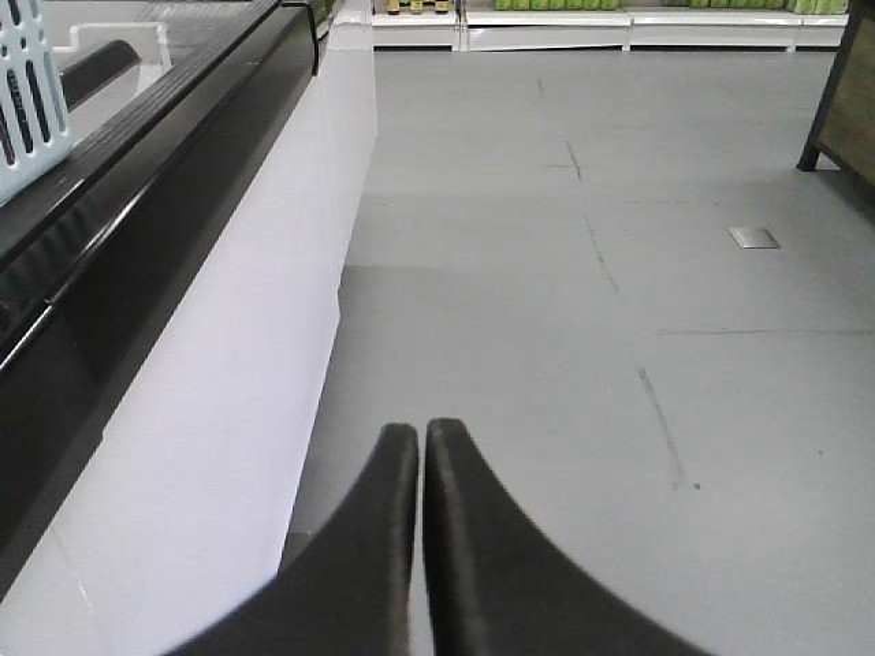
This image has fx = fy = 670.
The side of the gripper that the basket at (25, 96) is on is the left.
Only counting the approach direction, the basket at (25, 96) is forward of the fingertip plane by 28.0cm.
The up/down move of the end effector in its own frame that lines it up with the basket at (25, 96) is 3.9cm up.
